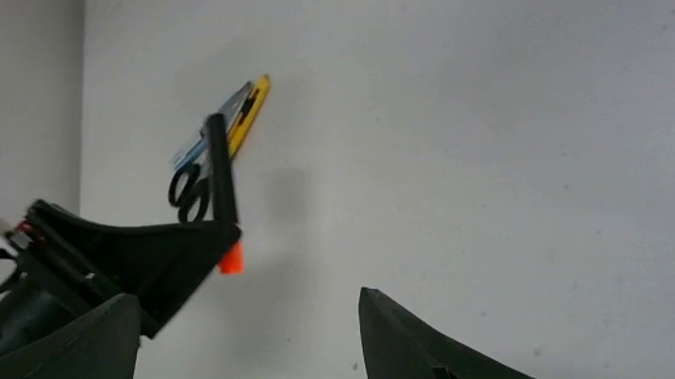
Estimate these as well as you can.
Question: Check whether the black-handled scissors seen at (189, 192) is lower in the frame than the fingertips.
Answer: No.

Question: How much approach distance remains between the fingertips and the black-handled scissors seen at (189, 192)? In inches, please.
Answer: 11.4 inches in the pointing direction.

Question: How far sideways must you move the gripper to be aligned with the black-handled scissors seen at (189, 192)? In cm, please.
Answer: That's 7.3 centimetres to the left.

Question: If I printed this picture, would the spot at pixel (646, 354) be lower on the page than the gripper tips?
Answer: Yes.

